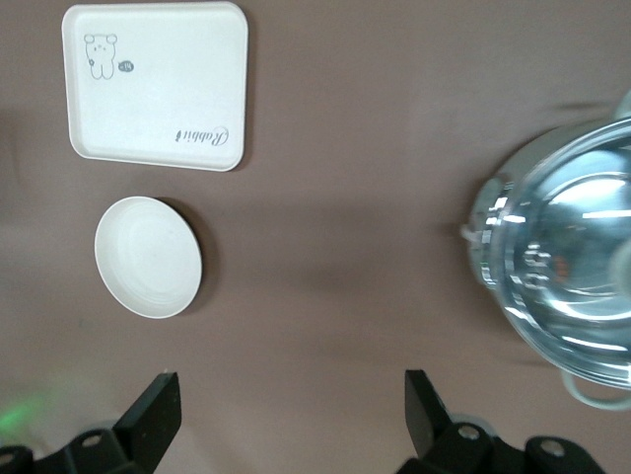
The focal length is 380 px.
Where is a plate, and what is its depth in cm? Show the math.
Location: (148, 254)
Edge pixels: (120, 200), (176, 313)
Apparent size = √((176 - 120)² + (313 - 200)²) = 126 px
Real size ≈ 20.0 cm
Distance from the camera = focal length × real size / apparent size = 380 × 20.0 / 126 = 60.3 cm
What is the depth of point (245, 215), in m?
0.561
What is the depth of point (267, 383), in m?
0.610
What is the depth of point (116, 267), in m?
0.637
